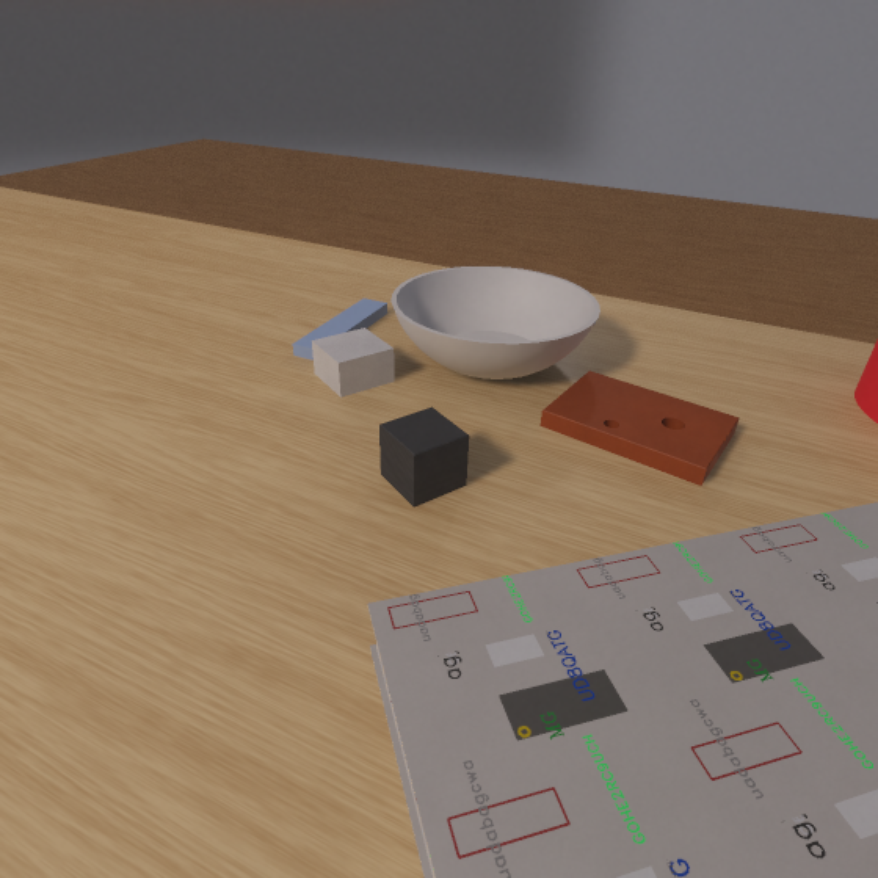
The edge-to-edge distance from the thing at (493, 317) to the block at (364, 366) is 1.2 cm.
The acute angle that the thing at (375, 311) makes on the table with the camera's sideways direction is 66°.
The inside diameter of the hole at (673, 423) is 1.2 cm.
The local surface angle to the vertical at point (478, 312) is 46°.
